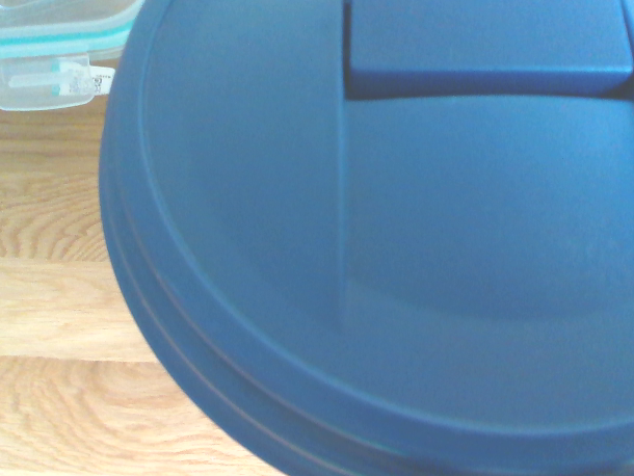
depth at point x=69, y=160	34.2 cm.
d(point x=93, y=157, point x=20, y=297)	8.3 cm.
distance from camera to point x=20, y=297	31.1 cm.
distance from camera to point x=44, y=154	34.3 cm.
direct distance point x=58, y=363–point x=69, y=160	11.0 cm.
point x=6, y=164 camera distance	33.9 cm.
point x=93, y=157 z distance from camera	34.3 cm.
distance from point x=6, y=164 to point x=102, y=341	11.4 cm.
